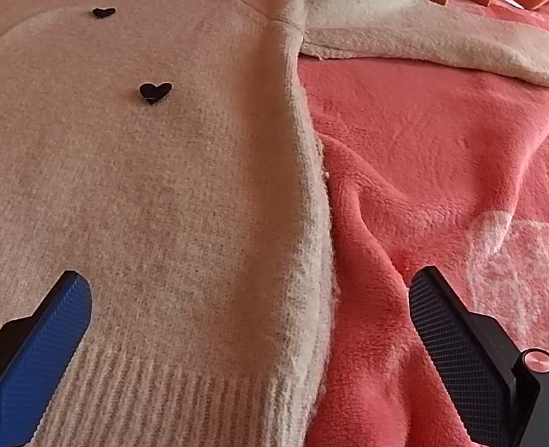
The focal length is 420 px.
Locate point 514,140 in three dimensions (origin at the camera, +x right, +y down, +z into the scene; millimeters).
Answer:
(182, -56, 278)

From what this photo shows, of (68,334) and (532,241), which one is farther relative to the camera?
(532,241)

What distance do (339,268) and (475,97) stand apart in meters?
0.22

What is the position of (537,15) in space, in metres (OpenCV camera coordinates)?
(0.385, -0.279, 0.466)

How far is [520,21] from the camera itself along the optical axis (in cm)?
44.2

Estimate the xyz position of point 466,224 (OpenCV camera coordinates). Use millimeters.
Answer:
(113, 3, 231)

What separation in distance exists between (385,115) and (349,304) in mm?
150

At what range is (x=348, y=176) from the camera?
22.8 centimetres

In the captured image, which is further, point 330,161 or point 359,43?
point 359,43

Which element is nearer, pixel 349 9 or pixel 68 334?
pixel 68 334

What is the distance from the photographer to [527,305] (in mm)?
204

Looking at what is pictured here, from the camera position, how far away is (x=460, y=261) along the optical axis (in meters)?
0.22

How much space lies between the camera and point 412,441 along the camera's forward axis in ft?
0.49

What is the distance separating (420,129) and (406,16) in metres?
0.13

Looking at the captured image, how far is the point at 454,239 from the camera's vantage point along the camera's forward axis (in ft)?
0.73

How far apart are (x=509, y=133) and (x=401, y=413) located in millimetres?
231

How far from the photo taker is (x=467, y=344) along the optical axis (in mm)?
81

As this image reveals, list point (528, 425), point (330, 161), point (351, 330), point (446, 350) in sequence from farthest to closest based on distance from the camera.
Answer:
1. point (330, 161)
2. point (351, 330)
3. point (446, 350)
4. point (528, 425)

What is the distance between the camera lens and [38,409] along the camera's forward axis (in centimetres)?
7.3

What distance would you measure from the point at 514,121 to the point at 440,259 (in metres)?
0.16

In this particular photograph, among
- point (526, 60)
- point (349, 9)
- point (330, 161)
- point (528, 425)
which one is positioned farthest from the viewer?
point (526, 60)

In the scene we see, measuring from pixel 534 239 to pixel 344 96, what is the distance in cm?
16.4

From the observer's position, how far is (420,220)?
228 mm
